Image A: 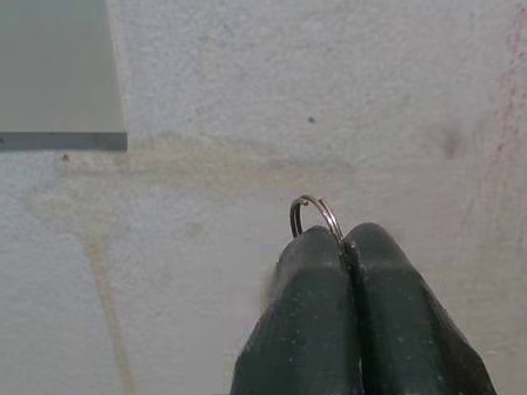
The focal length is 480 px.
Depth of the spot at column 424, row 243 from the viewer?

27.2 cm

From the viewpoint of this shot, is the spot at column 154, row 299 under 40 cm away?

yes

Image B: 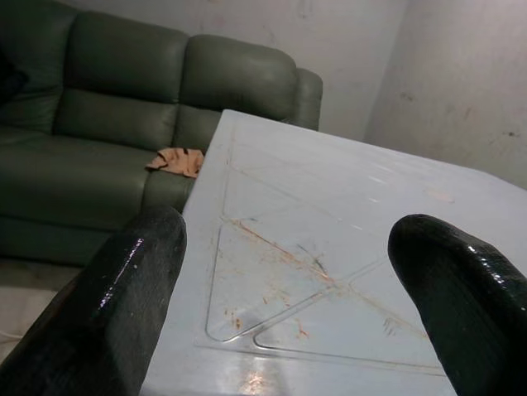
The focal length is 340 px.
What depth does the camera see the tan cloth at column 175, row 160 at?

115.1 cm

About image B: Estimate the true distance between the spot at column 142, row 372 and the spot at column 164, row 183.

98.4 cm

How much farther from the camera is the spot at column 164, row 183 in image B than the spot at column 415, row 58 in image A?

78.6 cm

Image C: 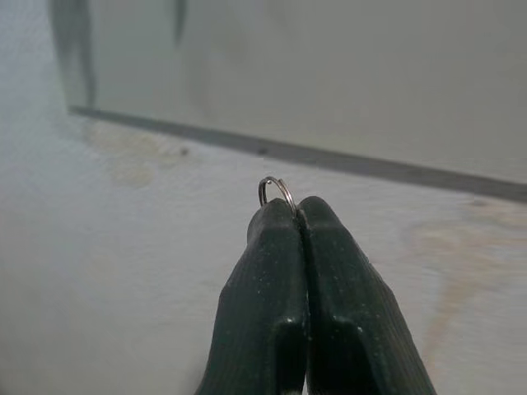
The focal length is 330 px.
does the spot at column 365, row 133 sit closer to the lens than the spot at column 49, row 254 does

yes

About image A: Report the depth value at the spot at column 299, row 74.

23.7 cm

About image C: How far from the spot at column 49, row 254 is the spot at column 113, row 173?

14.0 cm

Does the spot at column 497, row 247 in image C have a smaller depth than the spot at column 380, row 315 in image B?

yes

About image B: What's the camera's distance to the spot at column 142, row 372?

7.5 cm

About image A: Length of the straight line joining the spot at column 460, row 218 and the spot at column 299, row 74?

12.2 cm

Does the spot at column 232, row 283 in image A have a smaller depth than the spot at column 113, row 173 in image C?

no

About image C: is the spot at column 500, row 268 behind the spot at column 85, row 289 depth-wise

no

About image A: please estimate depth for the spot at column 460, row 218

26.5 cm

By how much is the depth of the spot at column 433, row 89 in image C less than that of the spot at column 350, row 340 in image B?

6.7 cm

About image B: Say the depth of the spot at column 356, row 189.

49.8 cm

